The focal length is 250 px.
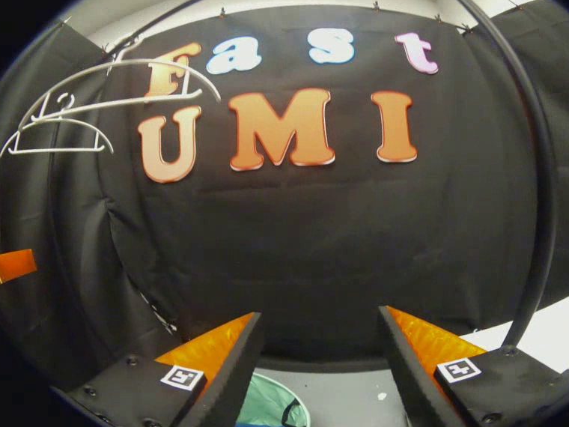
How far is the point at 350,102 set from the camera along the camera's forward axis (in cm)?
80.2

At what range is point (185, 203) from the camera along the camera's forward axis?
0.92m

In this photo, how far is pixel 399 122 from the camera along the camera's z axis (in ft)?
2.57

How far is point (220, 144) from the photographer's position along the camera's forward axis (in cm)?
87.7

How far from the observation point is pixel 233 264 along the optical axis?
3.096 ft

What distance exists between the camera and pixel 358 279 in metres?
0.90

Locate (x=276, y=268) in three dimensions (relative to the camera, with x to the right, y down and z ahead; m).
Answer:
(-0.034, 0.247, 0.928)

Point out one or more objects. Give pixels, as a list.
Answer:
- curved black rail [544, 164]
- grey floor [350, 401]

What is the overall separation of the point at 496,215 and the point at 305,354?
118.8cm

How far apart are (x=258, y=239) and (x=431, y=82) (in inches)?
41.26

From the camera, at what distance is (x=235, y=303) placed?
977 mm

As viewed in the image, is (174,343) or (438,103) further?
(174,343)

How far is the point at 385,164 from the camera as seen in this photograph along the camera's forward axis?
0.82 m

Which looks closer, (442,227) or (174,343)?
(442,227)

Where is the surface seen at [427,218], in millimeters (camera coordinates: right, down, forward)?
(556, 22, 816)

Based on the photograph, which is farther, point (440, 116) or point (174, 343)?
point (174, 343)

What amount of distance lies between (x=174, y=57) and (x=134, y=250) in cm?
109.0

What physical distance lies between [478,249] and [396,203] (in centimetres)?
48.7
